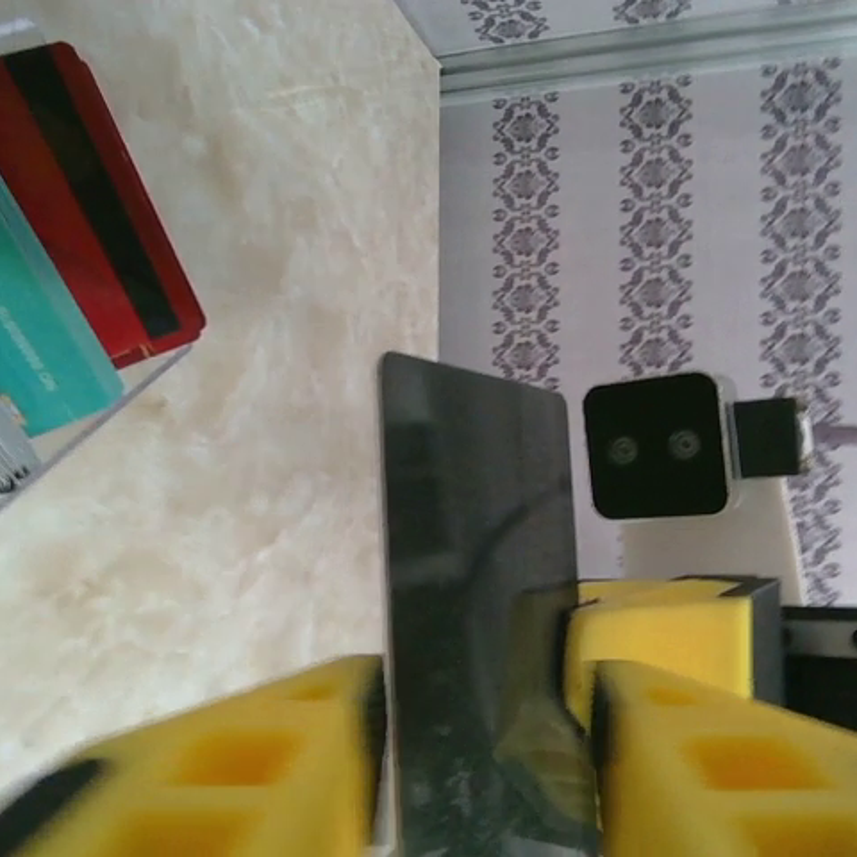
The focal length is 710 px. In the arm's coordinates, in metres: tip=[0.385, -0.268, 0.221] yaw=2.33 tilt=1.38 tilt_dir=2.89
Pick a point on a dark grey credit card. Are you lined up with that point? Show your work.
Dark grey credit card: pixel (470, 572)
Going straight down, the gripper lands at: (471, 689)
Error right in the image ≈ 0.002 m
Error up in the image ≈ 0.016 m
Image right, in the arm's axes = (cos(yaw), sin(yaw)) = (cos(2.33), sin(2.33)) = (-0.688, 0.725)
Image up, in the arm's axes = (-sin(yaw), cos(yaw)) = (-0.725, -0.688)
Move = error right × image right + error up × image up = 0.002 × (-0.688, 0.725) + 0.016 × (-0.725, -0.688) = (-0.013, -0.010) m
New position = tip + move = (0.385, -0.268) + (-0.013, -0.010) = (0.372, -0.278) m
Distance to move = √((-0.013)² + (-0.010)²) = 0.016 m
Lined up (within 0.02 m)? 0.016 < 0.02, so yes
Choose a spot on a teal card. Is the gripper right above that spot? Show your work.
Teal card: pixel (16, 313)
Going straight down, the gripper lands at: (471, 689)
Error right in the image ≈ 0.056 m (measured in the arm's xy plane; from this camera angle, the point appears left of the landing spot)
Error up in the image ≈ 0.075 m
Image right, in the arm's axes = (cos(yaw), sin(yaw)) = (cos(2.33), sin(2.33)) = (-0.688, 0.725)
Image up, in the arm's axes = (-sin(yaw), cos(yaw)) = (-0.725, -0.688)
Move = error right × image right + error up × image up = 0.056 × (-0.688, 0.725) + 0.075 × (-0.725, -0.688) = (-0.093, -0.011) m
New position = tip + move = (0.385, -0.268) + (-0.093, -0.011) = (0.292, -0.279) m
Distance to move = √((-0.093)² + (-0.011)²) = 0.094 m
Lined up (within 0.02 m)? 0.094 ≥ 0.02, so no
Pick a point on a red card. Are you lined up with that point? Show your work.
Red card: pixel (95, 197)
Going straight down, the gripper lands at: (471, 689)
Error right in the image ≈ 0.067 m (measured in the arm's xy plane; from this camera angle, the point appears left of the landing spot)
Error up in the image ≈ 0.111 m
Image right, in the arm's axes = (cos(yaw), sin(yaw)) = (cos(2.33), sin(2.33)) = (-0.688, 0.725)
Image up, in the arm's axes = (-sin(yaw), cos(yaw)) = (-0.725, -0.688)
Move = error right × image right + error up × image up = 0.067 × (-0.688, 0.725) + 0.111 × (-0.725, -0.688) = (-0.127, -0.028) m
New position = tip + move = (0.385, -0.268) + (-0.127, -0.028) = (0.258, -0.296) m
Distance to move = √((-0.127)² + (-0.028)²) = 0.130 m
Lined up (within 0.02 m)? 0.130 ≥ 0.02, so no
